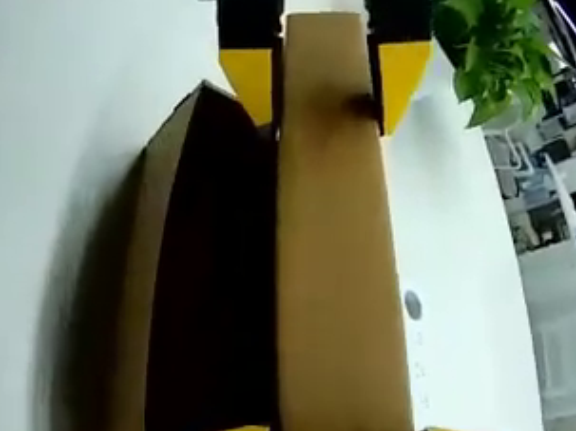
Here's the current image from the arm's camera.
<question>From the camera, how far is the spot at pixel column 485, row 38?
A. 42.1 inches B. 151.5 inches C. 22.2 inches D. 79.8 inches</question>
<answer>C</answer>
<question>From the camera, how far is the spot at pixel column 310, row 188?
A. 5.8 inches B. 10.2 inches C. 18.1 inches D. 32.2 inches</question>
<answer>A</answer>
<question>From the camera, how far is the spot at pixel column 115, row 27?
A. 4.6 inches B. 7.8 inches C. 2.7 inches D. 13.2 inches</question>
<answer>D</answer>
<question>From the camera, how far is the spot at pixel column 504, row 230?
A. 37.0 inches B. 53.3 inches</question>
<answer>A</answer>
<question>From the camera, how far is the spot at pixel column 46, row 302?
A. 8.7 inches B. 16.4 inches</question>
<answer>A</answer>
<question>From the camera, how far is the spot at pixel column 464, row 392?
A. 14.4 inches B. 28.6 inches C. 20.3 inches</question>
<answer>C</answer>
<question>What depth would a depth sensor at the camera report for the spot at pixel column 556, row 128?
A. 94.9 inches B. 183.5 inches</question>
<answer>B</answer>
